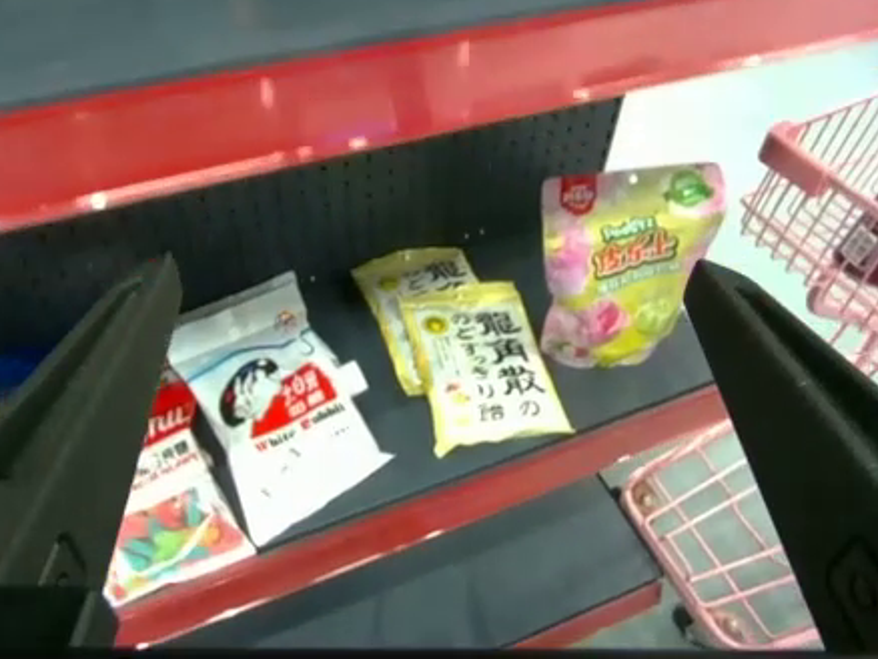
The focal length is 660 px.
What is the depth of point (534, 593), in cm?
89.6
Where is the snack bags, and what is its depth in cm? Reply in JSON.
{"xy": [490, 349], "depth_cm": 65.1}
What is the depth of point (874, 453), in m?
0.086
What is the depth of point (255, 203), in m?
0.647
